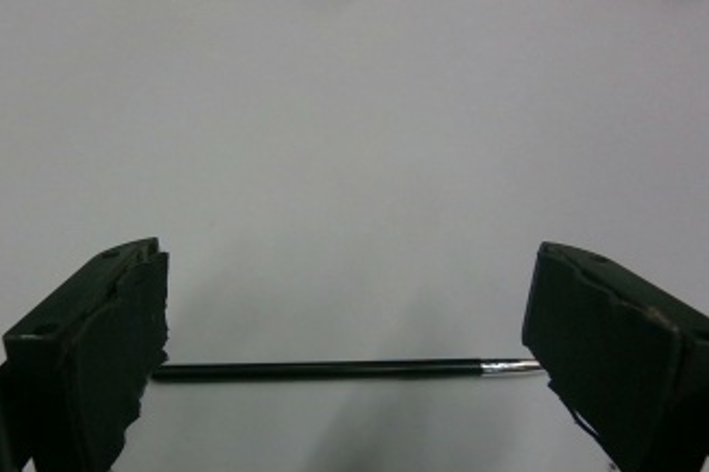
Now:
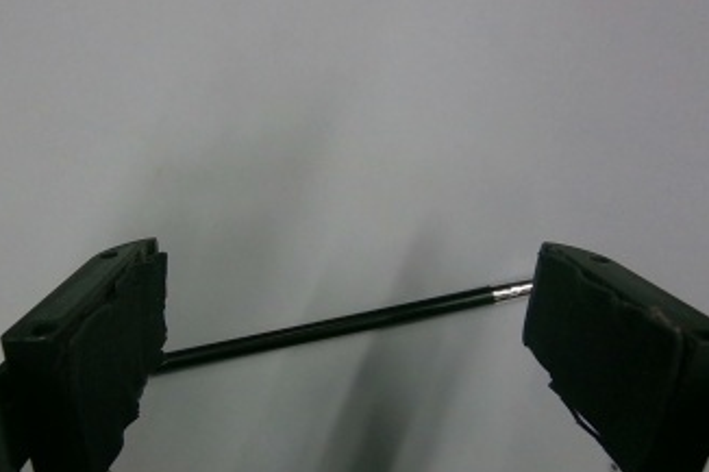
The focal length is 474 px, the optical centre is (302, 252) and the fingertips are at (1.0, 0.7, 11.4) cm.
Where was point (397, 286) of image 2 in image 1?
[393, 343]
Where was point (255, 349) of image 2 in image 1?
[253, 375]
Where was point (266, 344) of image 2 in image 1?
[264, 373]
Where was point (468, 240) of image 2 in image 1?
[463, 315]
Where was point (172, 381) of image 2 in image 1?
[172, 393]
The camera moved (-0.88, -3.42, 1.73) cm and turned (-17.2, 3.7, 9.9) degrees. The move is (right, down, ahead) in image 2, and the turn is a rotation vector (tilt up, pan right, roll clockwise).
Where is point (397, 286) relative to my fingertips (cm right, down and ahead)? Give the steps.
Same point in image 1: (393, 343)
Lens distortion: small
Without the rotation = (393, 343) rotated by (17.2, -3.7, -9.9) degrees = (363, 186)
Parallax in y = 186 - 286 = -100 px
Pixels from centre = 186 - 252 = -66 px
Depth = (focal length × move down - pixels from centre × move ahead) / parallax = (474 × (-3.42) - (-66) × 1.73) / (-100) = (-1621.08 - (-114.18)) / (-100) = -1506.9 / (-100) = 15.1 cm
Right of the camera = (x - centre x) × depth / focal length = (397 - 302) × 15.1 / 474 = 3.0 cm
Down from the camera = (y - centre y) × depth / focal length = (286 - 252) × 15.1 / 474 = 1.1 cm
From the fingertips = (right, down, depth) - fingertips = (3.0, 1.1, 15.1) - (1.0, 0.7, 11.4) = (2.0, 0.4, 3.7) cm
Between the fingers? no
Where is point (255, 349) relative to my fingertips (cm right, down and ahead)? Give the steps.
Same point in image 1: (253, 375)
Lens distortion: small
Without the rotation = (253, 375) rotated by (17.2, -3.7, -9.9) degrees = (233, 240)
Parallax in y = 240 - 349 = -109 px
Pixels from centre = 240 - 252 = -12 px
Depth = (focal length × move down - pixels from centre × move ahead) / parallax = (474 × (-3.42) - (-12) × 1.73) / (-109) = (-1621.08 - (-20.76)) / (-109) = -1600.32 / (-109) = 14.7 cm
Right of the camera = (x - centre x) × depth / focal length = (255 - 302) × 14.7 / 474 = -1.5 cm
Down from the camera = (y - centre y) × depth / focal length = (349 - 252) × 14.7 / 474 = 3.0 cm
From the fingertips = (right, down, depth) - fingertips = (-1.5, 3.0, 14.7) - (1.0, 0.7, 11.4) = (-2.5, 2.3, 3.3) cm
Between the fingers? no
